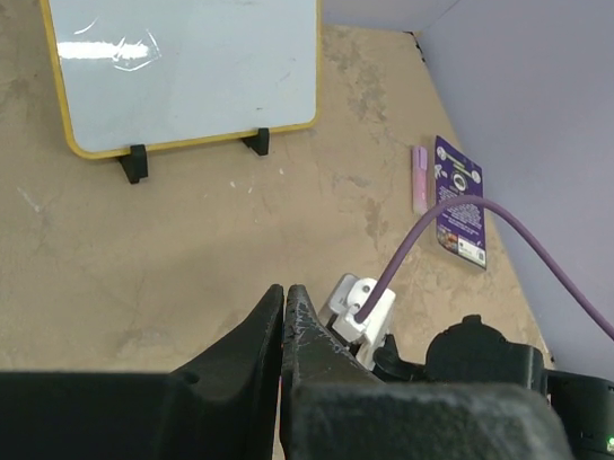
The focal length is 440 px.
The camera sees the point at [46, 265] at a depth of thirty-seven centimetres.
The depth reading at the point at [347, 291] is thirty-four centimetres.
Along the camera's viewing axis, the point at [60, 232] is thirty-eight centimetres out.
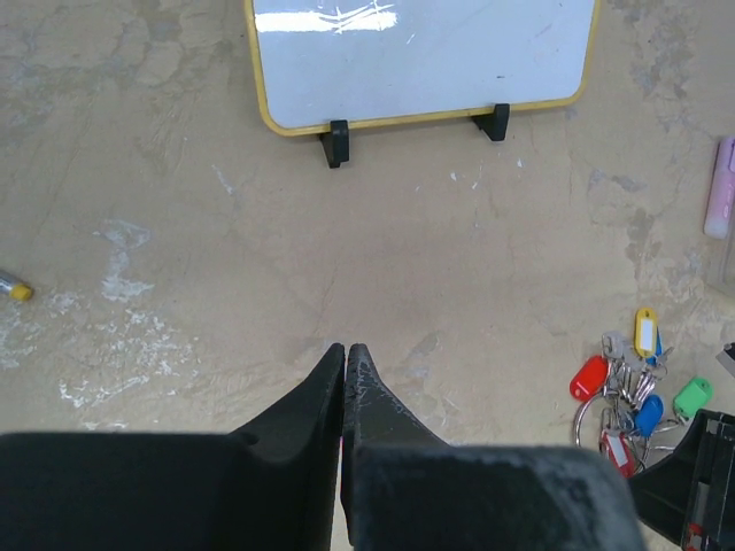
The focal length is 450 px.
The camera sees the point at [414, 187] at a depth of thirty-nine centimetres.
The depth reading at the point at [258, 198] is thirty-five centimetres.
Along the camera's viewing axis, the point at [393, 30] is thirty-three centimetres out.
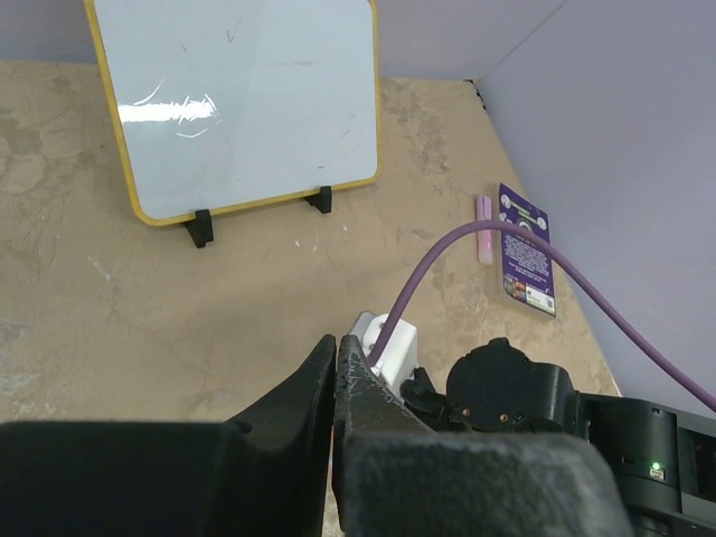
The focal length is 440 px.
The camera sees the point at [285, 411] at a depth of eight centimetres.
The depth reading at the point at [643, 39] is sixty-four centimetres.
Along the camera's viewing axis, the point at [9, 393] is thirty-two centimetres out.
